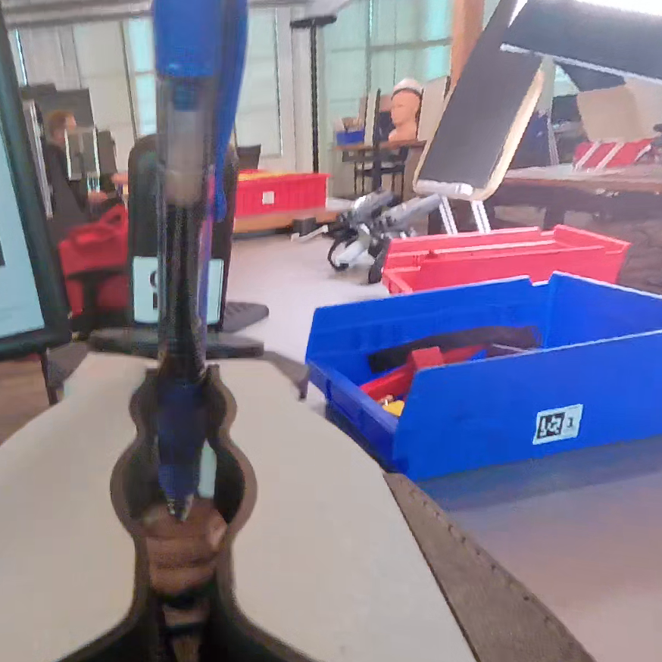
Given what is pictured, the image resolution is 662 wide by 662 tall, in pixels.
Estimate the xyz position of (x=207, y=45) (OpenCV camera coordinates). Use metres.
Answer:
(-0.019, -0.040, 0.091)

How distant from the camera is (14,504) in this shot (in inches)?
3.02

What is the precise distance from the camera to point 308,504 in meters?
0.088

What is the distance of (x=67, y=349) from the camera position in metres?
0.210

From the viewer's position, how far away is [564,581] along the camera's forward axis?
41.4cm

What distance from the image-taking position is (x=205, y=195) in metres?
0.103

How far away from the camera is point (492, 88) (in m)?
1.400

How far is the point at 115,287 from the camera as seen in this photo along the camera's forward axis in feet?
6.476

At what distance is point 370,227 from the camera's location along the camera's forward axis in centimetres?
145.1

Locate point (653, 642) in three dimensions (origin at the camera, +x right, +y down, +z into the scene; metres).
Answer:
(0.168, 0.173, 0.367)

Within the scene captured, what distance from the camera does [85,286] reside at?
195.1cm

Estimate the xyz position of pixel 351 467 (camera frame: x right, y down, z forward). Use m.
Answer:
(0.002, 0.022, 0.098)
